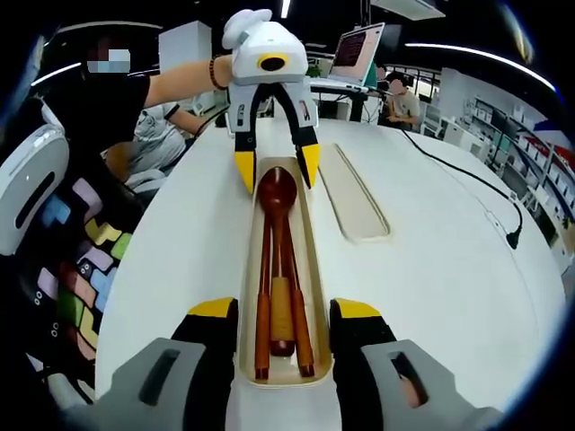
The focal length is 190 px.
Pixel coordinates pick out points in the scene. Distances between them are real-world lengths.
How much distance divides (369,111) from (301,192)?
2000 mm

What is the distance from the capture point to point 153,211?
0.195 metres

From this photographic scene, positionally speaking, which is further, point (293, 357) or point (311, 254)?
point (311, 254)

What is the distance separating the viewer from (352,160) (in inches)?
11.95

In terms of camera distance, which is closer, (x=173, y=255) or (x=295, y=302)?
(x=295, y=302)

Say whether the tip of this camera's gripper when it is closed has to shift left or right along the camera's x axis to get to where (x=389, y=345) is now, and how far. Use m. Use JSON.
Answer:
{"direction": "right", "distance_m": 0.028}

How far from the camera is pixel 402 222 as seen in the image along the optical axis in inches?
7.59

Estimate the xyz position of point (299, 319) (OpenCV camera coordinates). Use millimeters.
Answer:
(9, 66, 108)

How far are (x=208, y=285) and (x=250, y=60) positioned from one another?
20.4 centimetres

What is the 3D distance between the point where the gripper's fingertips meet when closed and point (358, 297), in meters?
0.046

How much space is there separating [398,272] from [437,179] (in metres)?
0.281

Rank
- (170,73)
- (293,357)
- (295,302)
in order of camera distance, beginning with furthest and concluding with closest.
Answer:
(170,73) > (295,302) > (293,357)

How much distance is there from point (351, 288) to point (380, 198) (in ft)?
0.456

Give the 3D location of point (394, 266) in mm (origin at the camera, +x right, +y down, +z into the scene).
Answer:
(101, 47, 149)

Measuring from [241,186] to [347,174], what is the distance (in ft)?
0.500

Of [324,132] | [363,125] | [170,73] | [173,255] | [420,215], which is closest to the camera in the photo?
[173,255]

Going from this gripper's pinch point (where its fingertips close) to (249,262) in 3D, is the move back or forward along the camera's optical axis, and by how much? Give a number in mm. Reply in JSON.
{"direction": "forward", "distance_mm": 25}

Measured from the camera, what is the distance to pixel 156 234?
0.169m

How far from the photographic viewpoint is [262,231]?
178 millimetres

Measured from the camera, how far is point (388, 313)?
11.6 centimetres

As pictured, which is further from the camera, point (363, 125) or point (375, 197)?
point (363, 125)

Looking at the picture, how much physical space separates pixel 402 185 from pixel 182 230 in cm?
30.7

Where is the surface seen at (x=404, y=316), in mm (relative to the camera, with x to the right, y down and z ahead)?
(95, 80, 112)

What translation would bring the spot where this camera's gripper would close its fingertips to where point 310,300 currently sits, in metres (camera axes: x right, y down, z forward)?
(0.007, 0.007, 0.000)

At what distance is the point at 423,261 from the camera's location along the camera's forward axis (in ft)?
0.492

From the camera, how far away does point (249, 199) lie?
21.4 centimetres

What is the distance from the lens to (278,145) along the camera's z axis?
1.115 ft
